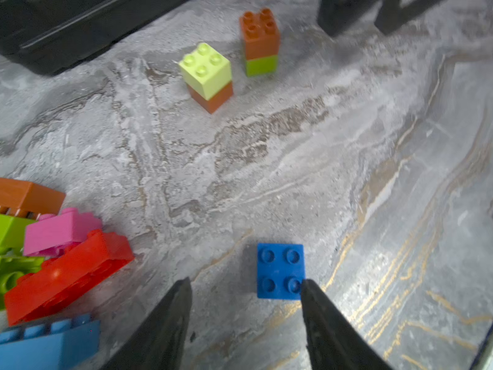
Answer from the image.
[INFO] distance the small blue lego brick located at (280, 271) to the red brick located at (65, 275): 135 mm
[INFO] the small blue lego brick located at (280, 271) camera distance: 133 mm
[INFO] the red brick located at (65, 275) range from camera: 129 mm
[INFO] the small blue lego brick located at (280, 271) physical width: 31 mm
